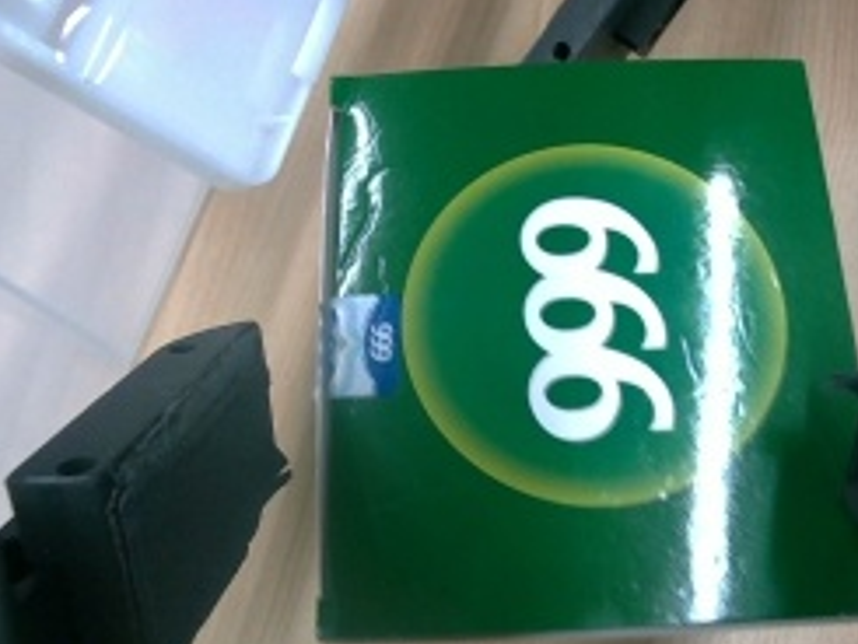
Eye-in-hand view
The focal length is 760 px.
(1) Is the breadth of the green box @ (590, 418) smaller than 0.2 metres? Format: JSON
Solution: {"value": true}
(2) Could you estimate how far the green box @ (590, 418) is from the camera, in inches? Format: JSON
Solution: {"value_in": 4.1}
